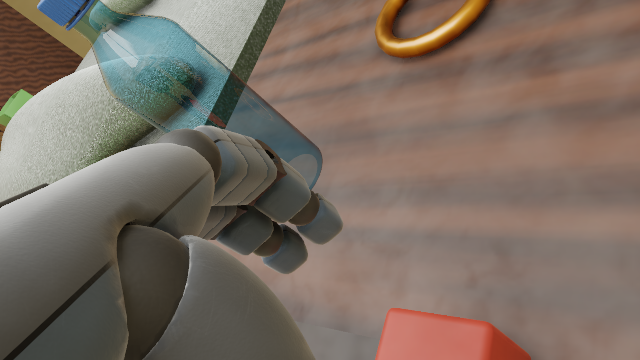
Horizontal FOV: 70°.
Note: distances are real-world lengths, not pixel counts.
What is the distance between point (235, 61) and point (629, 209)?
1.047 meters

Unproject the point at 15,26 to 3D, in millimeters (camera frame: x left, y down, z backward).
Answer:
(1906, -961, -2879)

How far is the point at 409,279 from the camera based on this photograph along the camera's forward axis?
27.6 centimetres

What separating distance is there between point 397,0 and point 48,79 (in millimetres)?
3201

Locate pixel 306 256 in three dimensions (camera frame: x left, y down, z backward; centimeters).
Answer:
(0.5, 3.0, -18.3)

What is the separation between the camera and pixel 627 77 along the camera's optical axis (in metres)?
0.254

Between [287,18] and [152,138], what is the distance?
2.543 feet

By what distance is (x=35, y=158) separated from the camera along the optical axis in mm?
1442

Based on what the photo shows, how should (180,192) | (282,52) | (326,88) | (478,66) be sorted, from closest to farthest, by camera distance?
1. (180,192)
2. (478,66)
3. (326,88)
4. (282,52)

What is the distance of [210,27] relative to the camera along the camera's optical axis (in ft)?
4.687

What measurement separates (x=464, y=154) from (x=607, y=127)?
80 millimetres

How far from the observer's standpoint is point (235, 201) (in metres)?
0.141

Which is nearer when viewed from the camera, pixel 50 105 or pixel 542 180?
pixel 542 180

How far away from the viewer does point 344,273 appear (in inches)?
12.23

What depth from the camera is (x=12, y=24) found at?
2868mm

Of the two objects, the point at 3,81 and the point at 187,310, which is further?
the point at 3,81

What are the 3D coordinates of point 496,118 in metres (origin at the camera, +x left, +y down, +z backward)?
(-0.114, -0.040, -0.297)

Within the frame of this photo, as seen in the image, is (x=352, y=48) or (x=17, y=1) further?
(x=17, y=1)

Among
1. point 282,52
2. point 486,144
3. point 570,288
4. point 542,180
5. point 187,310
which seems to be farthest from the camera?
point 282,52

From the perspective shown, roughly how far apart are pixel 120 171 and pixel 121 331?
32 mm

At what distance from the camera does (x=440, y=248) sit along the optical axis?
0.897ft

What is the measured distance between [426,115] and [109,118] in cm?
111.8

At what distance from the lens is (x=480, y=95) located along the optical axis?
0.316 metres
